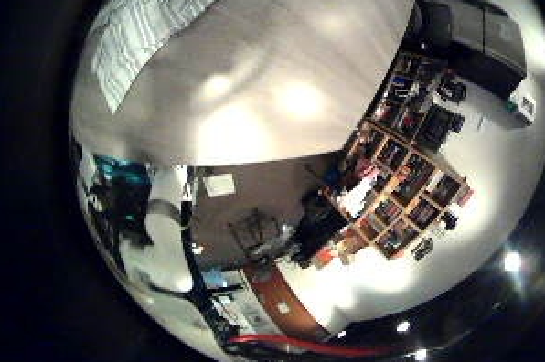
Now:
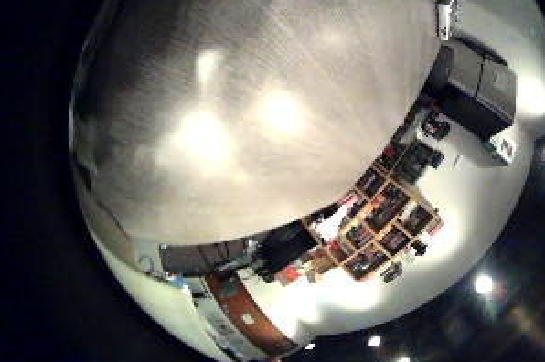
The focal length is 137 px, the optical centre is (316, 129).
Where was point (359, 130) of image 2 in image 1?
[319, 69]
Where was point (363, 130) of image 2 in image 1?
[324, 69]
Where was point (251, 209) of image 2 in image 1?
[245, 126]
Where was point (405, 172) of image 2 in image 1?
[426, 141]
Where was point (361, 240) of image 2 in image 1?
[390, 216]
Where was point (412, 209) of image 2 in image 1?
[439, 179]
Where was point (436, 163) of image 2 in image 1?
[457, 128]
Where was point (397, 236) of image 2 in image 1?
[426, 209]
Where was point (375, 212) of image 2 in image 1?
[402, 186]
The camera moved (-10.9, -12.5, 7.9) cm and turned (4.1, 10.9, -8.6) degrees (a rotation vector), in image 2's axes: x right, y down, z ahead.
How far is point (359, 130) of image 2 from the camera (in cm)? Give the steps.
In image 1: (319, 69)
Lens distortion: small
With the camera's turn undone = (319, 69) rotated by (-4.1, -10.9, 8.6) degrees = (301, 79)
Shift in x = 301 − 359 = -58 px
Pixels from centre = 301 − 316 = -15 px
Depth = (focal length × move right − pixels from centre × move ahead) / shift = (137 × (-10.9) − (-15) × 7.9) / (-58) = (-1493.3 − (-118.5)) / (-58) = -1374.8 / (-58) = 23.7 cm
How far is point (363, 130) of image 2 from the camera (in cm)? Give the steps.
In image 1: (324, 69)
Lens distortion: small
With the camera's turn undone = (324, 69) rotated by (-4.1, -10.9, 8.6) degrees = (306, 80)
Shift in x = 306 − 363 = -57 px
Pixels from centre = 306 − 316 = -10 px
Depth = (focal length × move right − pixels from centre × move ahead) / shift = (137 × (-10.9) − (-10) × 7.9) / (-57) = (-1493.3 − (-79)) / (-57) = -1414.3 / (-57) = 24.8 cm
